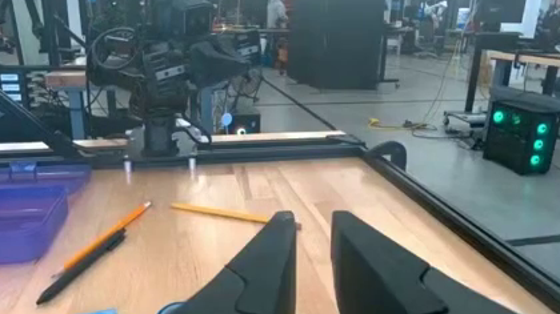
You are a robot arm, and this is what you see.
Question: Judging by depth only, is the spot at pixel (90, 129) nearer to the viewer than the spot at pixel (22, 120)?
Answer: No.

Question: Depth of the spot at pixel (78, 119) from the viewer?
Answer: I'd estimate 188.7 centimeters.

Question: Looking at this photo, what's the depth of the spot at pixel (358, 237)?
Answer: The camera is 8.8 centimeters from the spot at pixel (358, 237).

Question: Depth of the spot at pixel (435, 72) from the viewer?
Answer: About 506.7 centimeters from the camera.

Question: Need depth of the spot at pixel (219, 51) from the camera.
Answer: Somewhere near 58.8 centimeters.

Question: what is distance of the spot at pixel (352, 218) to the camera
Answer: Approximately 10.0 centimeters.

